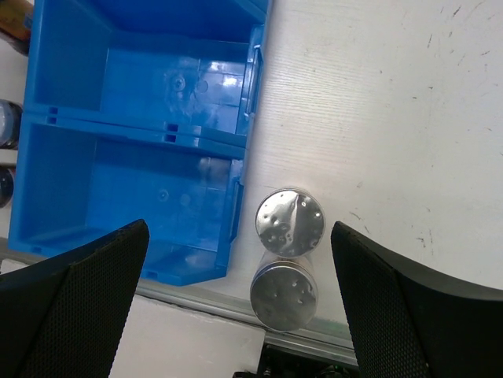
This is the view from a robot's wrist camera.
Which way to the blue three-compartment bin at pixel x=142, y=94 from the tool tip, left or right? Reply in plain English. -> I'm going with left.
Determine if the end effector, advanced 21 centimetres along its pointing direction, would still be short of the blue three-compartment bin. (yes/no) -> Yes
